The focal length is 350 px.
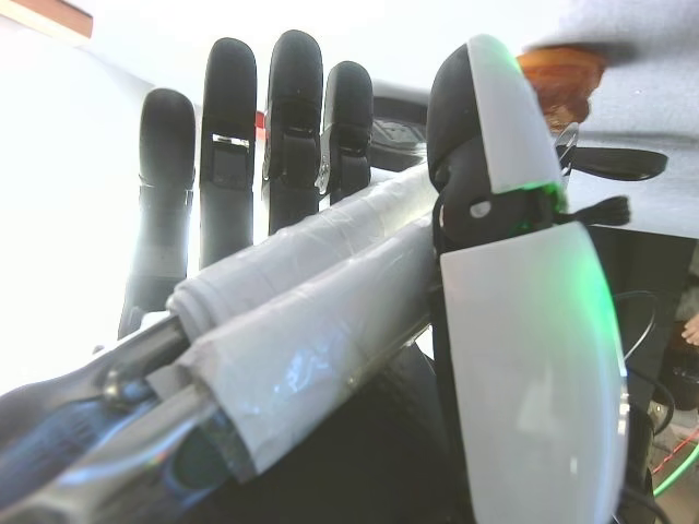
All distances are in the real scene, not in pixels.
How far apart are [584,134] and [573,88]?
0.374 feet

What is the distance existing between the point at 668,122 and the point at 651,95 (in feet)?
0.13

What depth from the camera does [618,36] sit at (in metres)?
0.15

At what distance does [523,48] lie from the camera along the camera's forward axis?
0.556ft

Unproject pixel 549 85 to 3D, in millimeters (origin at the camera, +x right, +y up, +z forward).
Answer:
(96, 94, 162)

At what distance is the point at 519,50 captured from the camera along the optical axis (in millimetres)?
173

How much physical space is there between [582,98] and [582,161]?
0.12 m

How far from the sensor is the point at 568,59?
16.0 cm

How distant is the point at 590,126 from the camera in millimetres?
235

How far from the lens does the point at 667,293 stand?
0.92 metres

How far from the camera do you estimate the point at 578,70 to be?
0.16 metres

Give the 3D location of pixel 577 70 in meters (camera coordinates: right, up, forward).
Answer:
(0.108, 0.101, 0.159)

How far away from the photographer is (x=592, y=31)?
147 mm

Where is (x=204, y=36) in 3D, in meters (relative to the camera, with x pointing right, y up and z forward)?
(-0.099, 0.165, 0.226)

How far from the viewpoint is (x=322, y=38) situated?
202 mm
